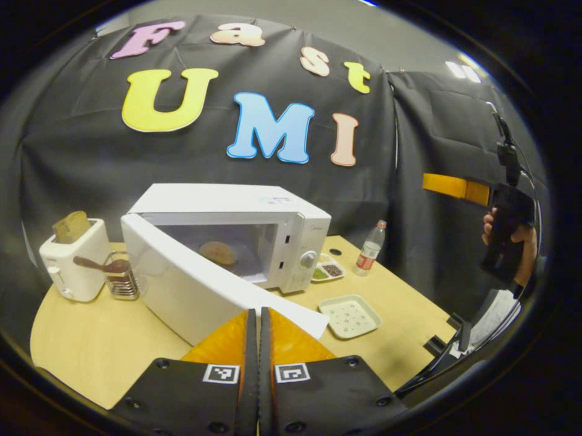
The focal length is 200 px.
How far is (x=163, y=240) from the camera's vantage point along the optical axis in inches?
8.17

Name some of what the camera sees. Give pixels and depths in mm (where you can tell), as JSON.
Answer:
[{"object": "white microwave oven", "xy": [233, 234]}, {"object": "half-open microwave door", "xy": [190, 292], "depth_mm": 177}]

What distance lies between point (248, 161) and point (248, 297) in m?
0.665

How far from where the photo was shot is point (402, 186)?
974 mm

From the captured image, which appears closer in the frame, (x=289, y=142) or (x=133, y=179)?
(x=133, y=179)

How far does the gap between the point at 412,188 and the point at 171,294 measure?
3.805 feet

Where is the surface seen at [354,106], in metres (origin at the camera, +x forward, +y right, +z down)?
(0.866, 0.372, -0.671)

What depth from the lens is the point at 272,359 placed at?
7.2cm

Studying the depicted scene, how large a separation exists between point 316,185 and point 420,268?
795 mm

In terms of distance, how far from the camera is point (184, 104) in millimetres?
508

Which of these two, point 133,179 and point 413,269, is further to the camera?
point 413,269

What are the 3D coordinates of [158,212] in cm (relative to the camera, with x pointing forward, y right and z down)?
(28.6, -22.9, -1.2)

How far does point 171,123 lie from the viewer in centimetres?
50.8

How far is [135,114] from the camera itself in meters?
0.420

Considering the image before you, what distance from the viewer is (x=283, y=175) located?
32.02 inches

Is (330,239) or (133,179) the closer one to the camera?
(133,179)

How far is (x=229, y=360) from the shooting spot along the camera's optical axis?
68 mm

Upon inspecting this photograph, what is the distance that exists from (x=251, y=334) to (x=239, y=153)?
28.31 inches
